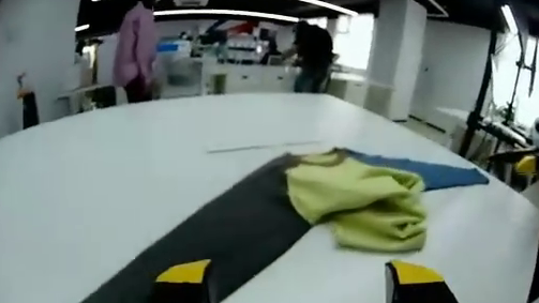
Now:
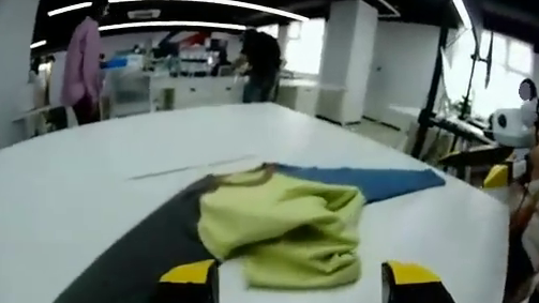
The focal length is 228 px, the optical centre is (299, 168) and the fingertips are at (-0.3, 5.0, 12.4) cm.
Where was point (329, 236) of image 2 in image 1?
[403, 209]
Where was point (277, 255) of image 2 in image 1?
[360, 222]
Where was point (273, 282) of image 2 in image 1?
[359, 243]
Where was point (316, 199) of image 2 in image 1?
[392, 179]
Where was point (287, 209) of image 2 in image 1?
[370, 184]
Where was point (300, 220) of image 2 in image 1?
[382, 193]
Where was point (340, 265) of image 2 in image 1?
[413, 233]
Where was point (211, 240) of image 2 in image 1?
[302, 207]
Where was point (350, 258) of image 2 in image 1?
[421, 228]
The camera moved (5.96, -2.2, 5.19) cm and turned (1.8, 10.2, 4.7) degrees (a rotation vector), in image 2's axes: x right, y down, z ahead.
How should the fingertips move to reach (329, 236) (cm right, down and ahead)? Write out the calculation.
Same point in image 1: (403, 209)
Lens distortion: too large to triangulate
Depth ~ 24.5 cm
Right of the camera ~ 3.4 cm
Down from the camera ~ 7.6 cm
Offset = (right, down, depth) - fingertips = (3.4, 7.6, 24.5) - (-0.3, 5.0, 12.4) = (3.7, 2.6, 12.1) cm
If I closed now, would that point be between the fingertips? no
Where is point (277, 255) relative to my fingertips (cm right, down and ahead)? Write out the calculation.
Same point in image 1: (360, 222)
Lens distortion: too large to triangulate
Depth ~ 23.8 cm
Right of the camera ~ -2.5 cm
Down from the camera ~ 9.6 cm
Offset = (right, down, depth) - fingertips = (-2.5, 9.6, 23.8) - (-0.3, 5.0, 12.4) = (-2.2, 4.6, 11.4) cm
If I closed now, would that point be between the fingertips? no
